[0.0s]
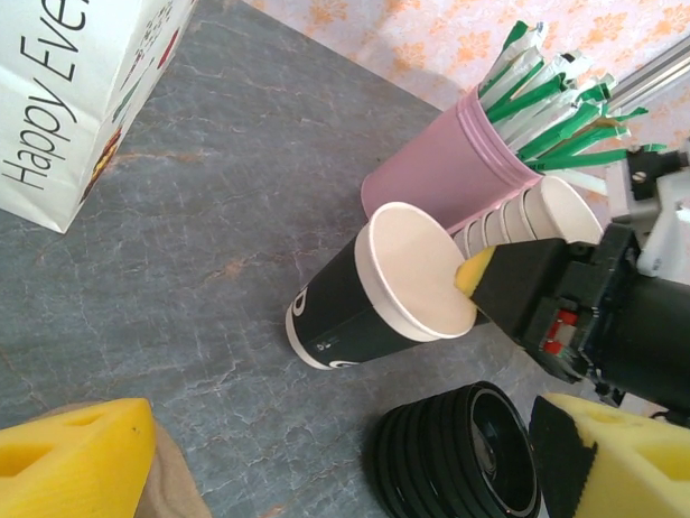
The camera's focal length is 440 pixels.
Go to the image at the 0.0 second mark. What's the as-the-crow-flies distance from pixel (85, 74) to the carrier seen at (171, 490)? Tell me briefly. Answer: Best guess: 17.4 centimeters.
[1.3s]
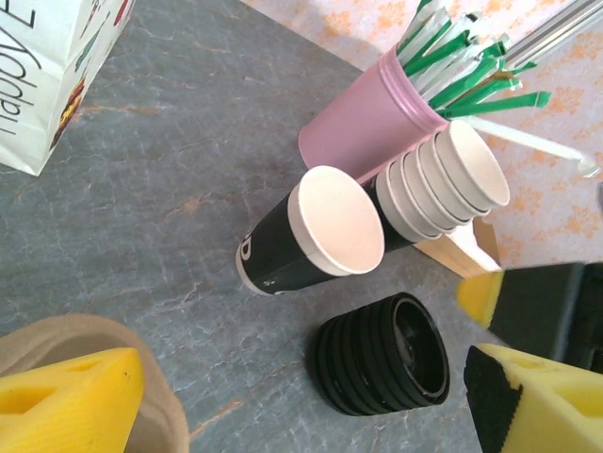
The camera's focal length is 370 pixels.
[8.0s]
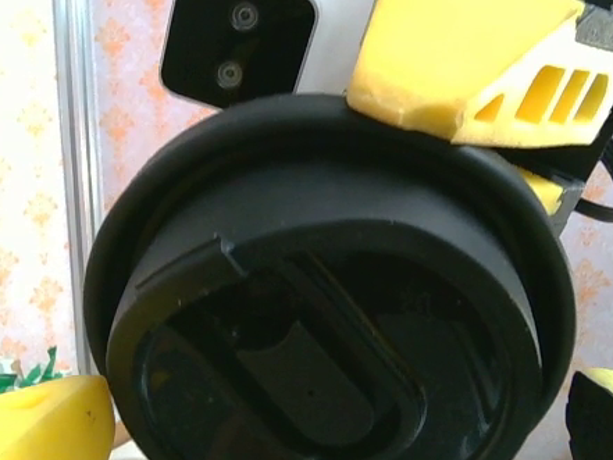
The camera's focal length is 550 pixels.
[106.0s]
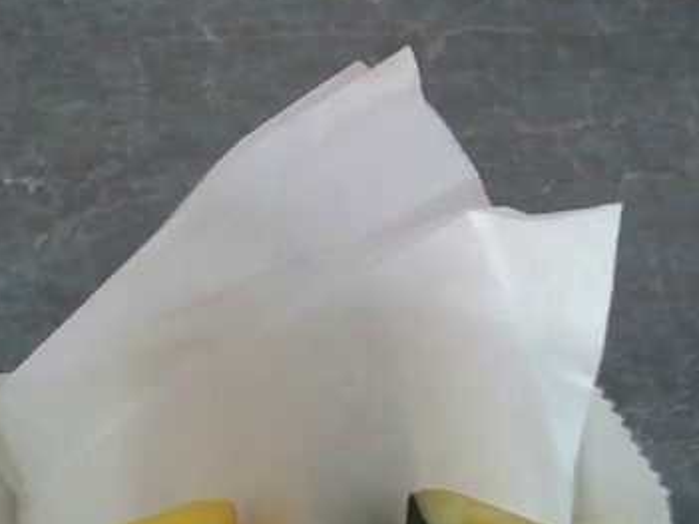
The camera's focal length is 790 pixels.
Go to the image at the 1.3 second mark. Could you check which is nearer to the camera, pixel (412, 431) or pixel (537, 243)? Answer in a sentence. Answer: Pixel (412, 431) is closer.
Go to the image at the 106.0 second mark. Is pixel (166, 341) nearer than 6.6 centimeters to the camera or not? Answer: no
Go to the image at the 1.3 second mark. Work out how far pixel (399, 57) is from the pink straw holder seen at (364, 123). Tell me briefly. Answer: Roughly 7.2 centimeters.
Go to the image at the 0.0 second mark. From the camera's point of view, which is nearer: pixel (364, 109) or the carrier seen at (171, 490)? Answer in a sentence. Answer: It's the carrier seen at (171, 490).
